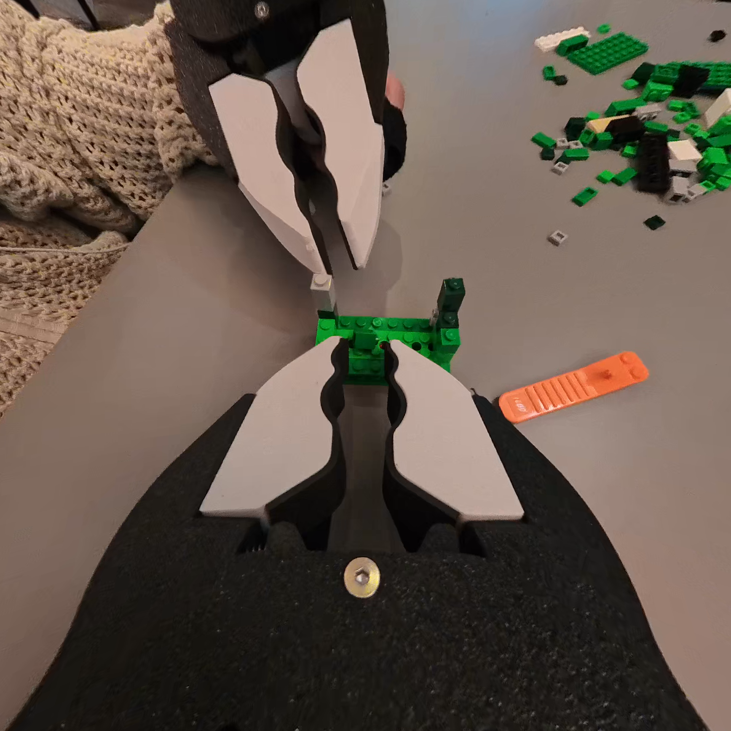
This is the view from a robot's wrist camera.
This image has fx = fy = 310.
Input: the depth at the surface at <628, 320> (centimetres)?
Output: 17.2
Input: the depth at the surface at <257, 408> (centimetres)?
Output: 8.8
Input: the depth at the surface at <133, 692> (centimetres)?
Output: 3.8
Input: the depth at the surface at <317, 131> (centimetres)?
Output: 13.7
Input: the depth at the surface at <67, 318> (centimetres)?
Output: 23.2
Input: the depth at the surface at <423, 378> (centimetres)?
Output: 10.1
